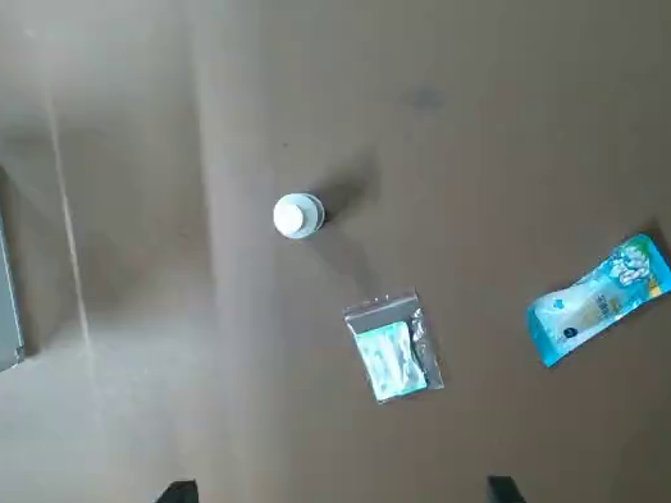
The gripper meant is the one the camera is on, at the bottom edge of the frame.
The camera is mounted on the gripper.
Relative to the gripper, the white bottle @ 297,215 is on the left.
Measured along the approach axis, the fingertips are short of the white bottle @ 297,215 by 33.5 cm.
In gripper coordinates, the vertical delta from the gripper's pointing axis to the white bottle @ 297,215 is 10.7 cm up.
